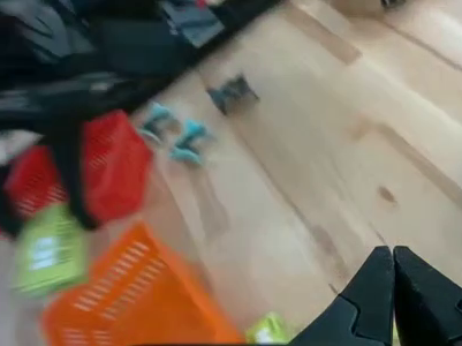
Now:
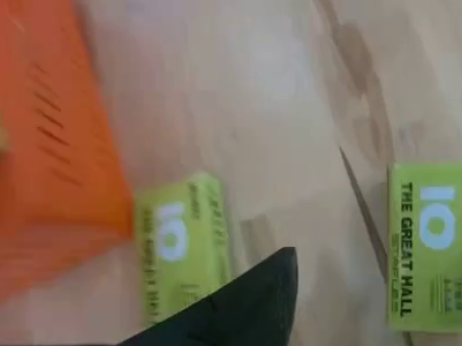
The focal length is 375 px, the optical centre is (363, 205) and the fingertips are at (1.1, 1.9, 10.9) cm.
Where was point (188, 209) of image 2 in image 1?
[270, 330]
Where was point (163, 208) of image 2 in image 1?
[259, 333]
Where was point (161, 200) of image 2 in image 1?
[257, 330]
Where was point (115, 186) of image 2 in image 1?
[230, 329]
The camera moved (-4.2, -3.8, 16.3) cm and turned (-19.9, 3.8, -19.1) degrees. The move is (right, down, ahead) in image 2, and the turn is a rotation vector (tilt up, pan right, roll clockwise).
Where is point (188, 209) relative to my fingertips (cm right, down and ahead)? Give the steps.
Match in image 1: (270, 330)
Lens distortion: small
Without the rotation = (270, 330) rotated by (19.9, -3.8, 19.1) degrees = (233, 159)
Disparity in y = 159 - 209 = -50 px
Pixels from centre = 159 - 205 = -46 px
Depth = (focal length * move down - pixels from centre * move ahead) / disparity = (375 * (-3.8) - (-46) * 16.3) / (-50) = (-1425 - (-749.8)) / (-50) = -675.2 / (-50) = 13.5 cm
Right of the camera = (x - centre x) * depth / focal length = (188 - 363) * 13.5 / 375 = -6.3 cm
Down from the camera = (y - centre y) * depth / focal length = (209 - 205) * 13.5 / 375 = 0.1 cm
Offset = (right, down, depth) - fingertips = (-6.3, 0.1, 13.5) - (1.1, 1.9, 10.9) = (-7.4, -1.8, 2.6) cm
Between the fingers? no
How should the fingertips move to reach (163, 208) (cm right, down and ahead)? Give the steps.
Match in image 1: (259, 333)
Lens distortion: small
Without the rotation = (259, 333) rotated by (19.9, -3.8, 19.1) degrees = (222, 158)
Disparity in x = 222 - 163 = 59 px
Pixels from centre = 222 - 363 = -141 px
Depth = (focal length * move right - pixels from centre * move ahead) / disparity = (375 * (-4.2) - (-141) * 16.3) / 59 = (-1575 - (-2298.3)) / 59 = 723.3 / 59 = 12.3 cm
Right of the camera = (x - centre x) * depth / focal length = (163 - 363) * 12.3 / 375 = -6.6 cm
Down from the camera = (y - centre y) * depth / focal length = (208 - 205) * 12.3 / 375 = 0.1 cm
Offset = (right, down, depth) - fingertips = (-6.6, 0.1, 12.3) - (1.1, 1.9, 10.9) = (-7.7, -1.8, 1.4) cm
Between the fingers? no
